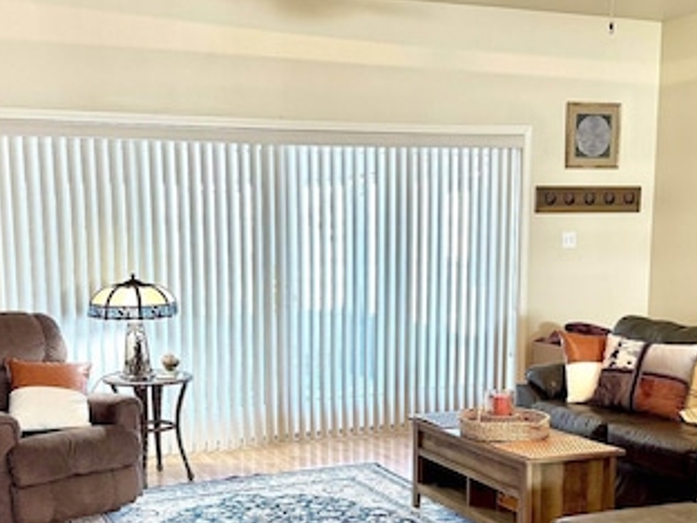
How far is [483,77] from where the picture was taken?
670 centimetres

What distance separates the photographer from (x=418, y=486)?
185 inches

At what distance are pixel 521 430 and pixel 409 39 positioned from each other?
10.3 feet

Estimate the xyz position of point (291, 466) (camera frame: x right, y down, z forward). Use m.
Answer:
(-0.33, 1.19, 5.65)

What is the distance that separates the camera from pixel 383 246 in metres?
6.54

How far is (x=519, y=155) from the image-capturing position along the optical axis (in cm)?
690

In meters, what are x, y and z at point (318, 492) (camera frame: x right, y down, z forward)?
(-0.16, 1.20, 5.03)

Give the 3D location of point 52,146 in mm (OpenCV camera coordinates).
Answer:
(-1649, -632, 5569)

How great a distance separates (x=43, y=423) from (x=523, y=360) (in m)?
3.65

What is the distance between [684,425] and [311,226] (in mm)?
2620

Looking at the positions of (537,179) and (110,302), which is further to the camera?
(537,179)

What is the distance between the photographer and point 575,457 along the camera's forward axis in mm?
3910

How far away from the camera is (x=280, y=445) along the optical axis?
6.17 metres

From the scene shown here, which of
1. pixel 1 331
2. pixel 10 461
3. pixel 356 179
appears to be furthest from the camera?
pixel 356 179

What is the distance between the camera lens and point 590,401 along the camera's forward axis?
5314 mm

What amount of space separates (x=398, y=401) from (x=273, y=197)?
5.36 ft

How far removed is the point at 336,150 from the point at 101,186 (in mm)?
1517

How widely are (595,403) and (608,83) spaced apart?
8.95ft

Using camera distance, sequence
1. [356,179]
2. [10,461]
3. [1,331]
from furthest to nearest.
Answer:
[356,179]
[1,331]
[10,461]

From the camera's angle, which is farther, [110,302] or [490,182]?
[490,182]

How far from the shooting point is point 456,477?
4793mm

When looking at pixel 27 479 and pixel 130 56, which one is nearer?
pixel 27 479

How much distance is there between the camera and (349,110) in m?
6.32
